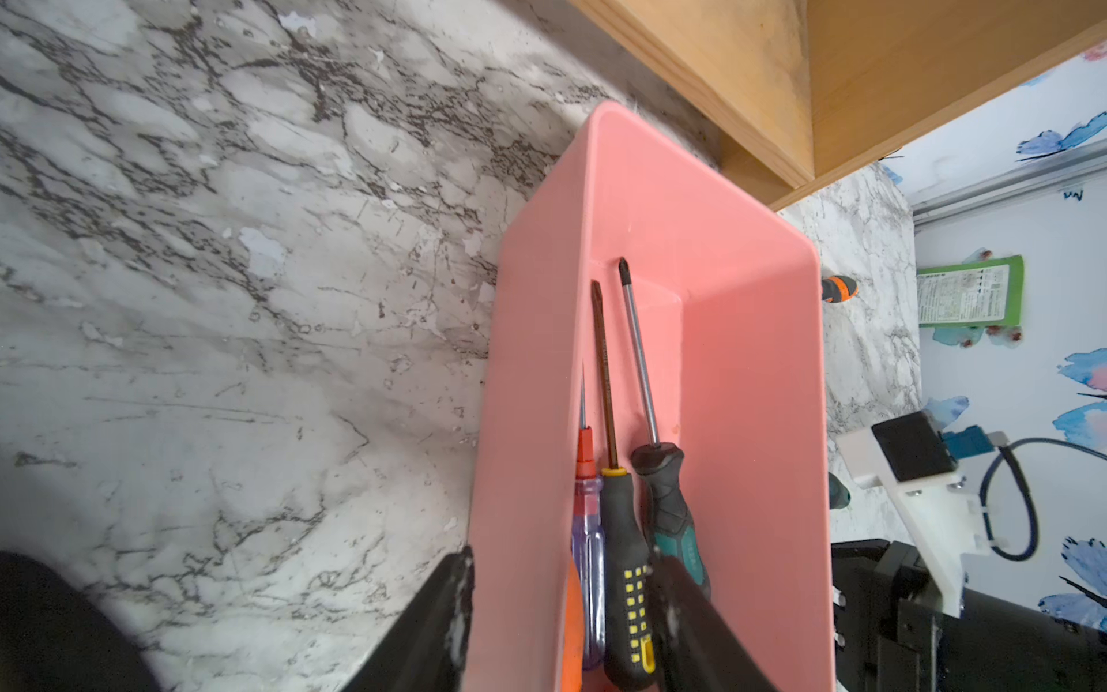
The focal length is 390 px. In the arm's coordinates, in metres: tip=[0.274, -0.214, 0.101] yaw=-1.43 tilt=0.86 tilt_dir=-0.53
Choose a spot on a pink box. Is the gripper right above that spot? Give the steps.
Pink box: pixel (628, 198)
Where the gripper would land: (544, 564)
Gap right in the picture: about 0.057 m
Gap up in the picture: about 0.124 m
Picture right, in the arm's axes = (cos(yaw), sin(yaw)) = (cos(-1.43), sin(-1.43)) = (0.140, -0.990)
Picture up, in the arm's axes = (-sin(yaw), cos(yaw)) = (0.990, 0.140)
Move = gap right * picture right + gap up * picture up = 0.057 * (0.140, -0.990) + 0.124 * (0.990, 0.140) = (0.131, -0.039) m
Goal = tip + move = (0.274, -0.214) + (0.131, -0.039) = (0.405, -0.253) m
Distance to move = sqrt(0.131^2 + (-0.039)^2) = 0.137 m
Lined up (within 0.02 m)? 0.137 >= 0.02, so no
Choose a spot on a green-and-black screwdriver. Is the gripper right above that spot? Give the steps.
Green-and-black screwdriver: pixel (659, 457)
Where the gripper would land: (544, 564)
Gap right in the picture: about 0.099 m
Gap up in the picture: about 0.017 m
Picture right, in the arm's axes = (cos(yaw), sin(yaw)) = (cos(-1.43), sin(-1.43)) = (0.140, -0.990)
Picture up, in the arm's axes = (-sin(yaw), cos(yaw)) = (0.990, 0.140)
Move = gap right * picture right + gap up * picture up = 0.099 * (0.140, -0.990) + 0.017 * (0.990, 0.140) = (0.031, -0.096) m
Goal = tip + move = (0.274, -0.214) + (0.031, -0.096) = (0.305, -0.310) m
Distance to move = sqrt(0.031^2 + (-0.096)^2) = 0.101 m
Lined up (within 0.02 m)? 0.101 >= 0.02, so no
